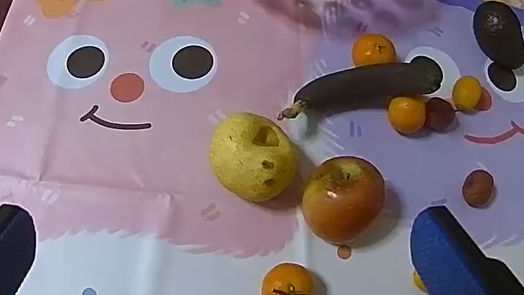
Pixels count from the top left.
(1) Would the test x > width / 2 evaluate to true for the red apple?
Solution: Yes
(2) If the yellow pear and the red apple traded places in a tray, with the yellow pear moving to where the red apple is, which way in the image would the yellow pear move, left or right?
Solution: Right
